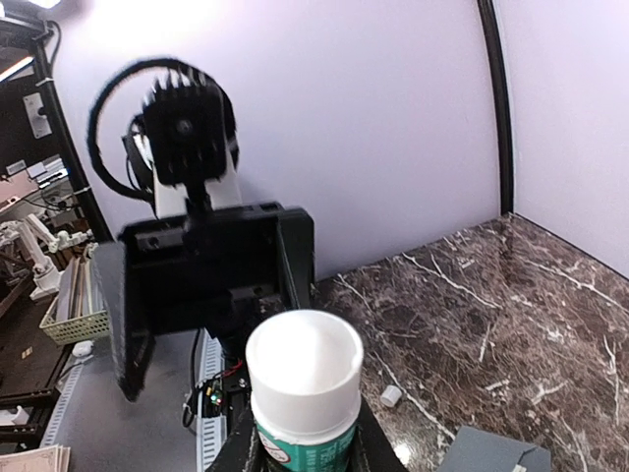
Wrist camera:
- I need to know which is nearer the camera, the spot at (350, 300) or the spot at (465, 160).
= spot at (350, 300)
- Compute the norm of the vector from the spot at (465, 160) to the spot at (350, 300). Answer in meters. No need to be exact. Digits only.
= 0.47
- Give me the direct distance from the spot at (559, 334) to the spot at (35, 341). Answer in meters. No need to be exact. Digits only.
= 3.29
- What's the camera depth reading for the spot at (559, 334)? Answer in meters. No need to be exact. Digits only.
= 0.42
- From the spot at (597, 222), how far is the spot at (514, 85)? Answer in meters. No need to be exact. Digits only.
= 0.39
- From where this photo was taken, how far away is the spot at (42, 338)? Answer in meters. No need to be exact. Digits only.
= 2.17
